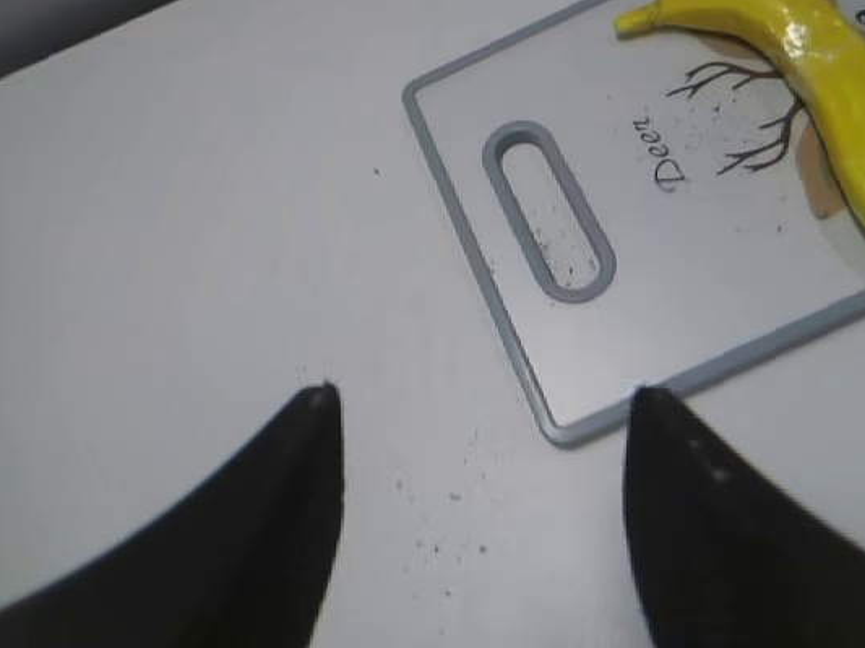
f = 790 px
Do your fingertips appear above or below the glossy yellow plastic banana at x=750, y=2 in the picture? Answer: Below
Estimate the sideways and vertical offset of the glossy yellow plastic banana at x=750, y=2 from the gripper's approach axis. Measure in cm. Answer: 13.7 cm right; 4.0 cm up
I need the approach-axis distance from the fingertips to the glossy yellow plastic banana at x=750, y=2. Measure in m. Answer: Roughly 0.317 m
